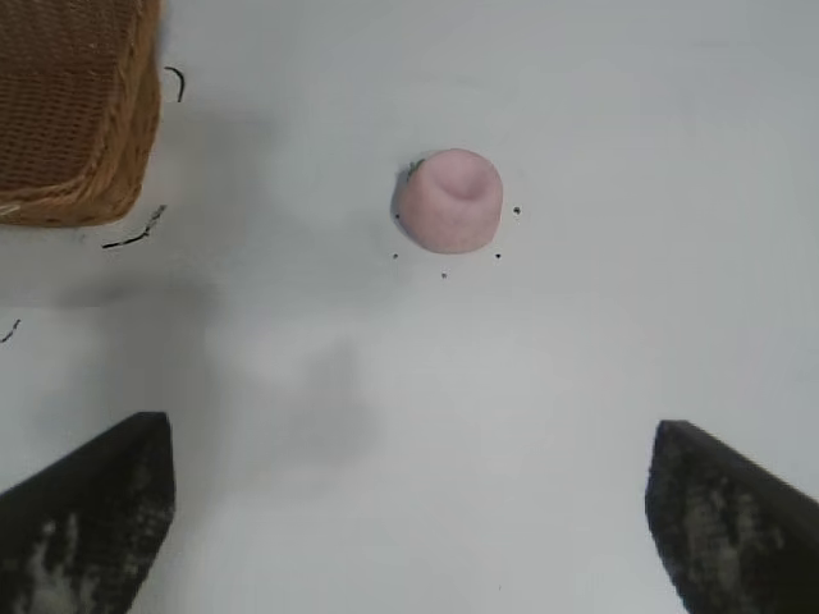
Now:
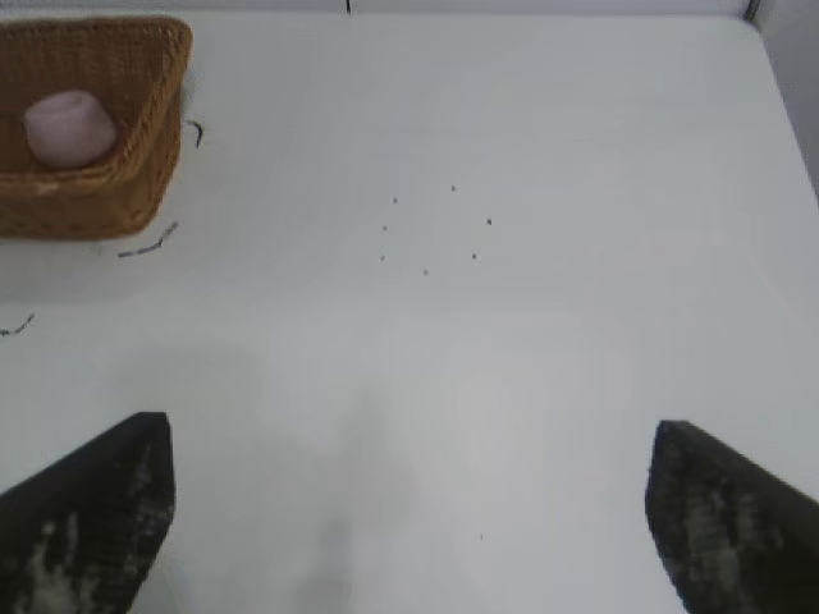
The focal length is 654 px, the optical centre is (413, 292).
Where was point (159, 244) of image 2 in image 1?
[145, 234]
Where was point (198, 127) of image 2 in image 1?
[180, 74]
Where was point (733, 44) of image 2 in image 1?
out of view
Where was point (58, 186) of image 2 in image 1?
[20, 207]
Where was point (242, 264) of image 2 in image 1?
[237, 263]
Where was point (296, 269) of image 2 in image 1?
[296, 271]
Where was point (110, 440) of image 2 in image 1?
on the gripper
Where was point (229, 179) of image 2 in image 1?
[218, 148]
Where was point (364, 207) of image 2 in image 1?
[369, 191]
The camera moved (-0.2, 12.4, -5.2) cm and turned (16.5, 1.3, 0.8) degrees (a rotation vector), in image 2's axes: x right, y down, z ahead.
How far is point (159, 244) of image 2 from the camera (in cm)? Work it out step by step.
Same point in image 1: (145, 234)
Lens distortion: small
With the camera's turn undone = (145, 234) rotated by (-16.5, -1.3, -0.8) degrees = (123, 429)
Parallax in y = 429 - 244 = 185 px
Pixels from centre = 429 - 292 = 137 px
Depth = (focal length * move down - pixels from centre * move ahead) / parallax = (654 * 12.4 - 137 * (-5.2)) / 185 = (8109.6 - (-712.4)) / 185 = 8822 / 185 = 47.7 cm
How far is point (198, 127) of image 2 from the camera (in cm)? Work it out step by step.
Same point in image 1: (180, 74)
Lens distortion: small
With the camera's turn undone = (180, 74) rotated by (-16.5, -1.3, -0.8) degrees = (174, 272)
Parallax in y = 272 - 127 = 145 px
Pixels from centre = 272 - 292 = -20 px
Depth = (focal length * move down - pixels from centre * move ahead) / parallax = (654 * 12.4 - (-20) * (-5.2)) / 145 = (8109.6 - 104) / 145 = 8005.6 / 145 = 55.2 cm
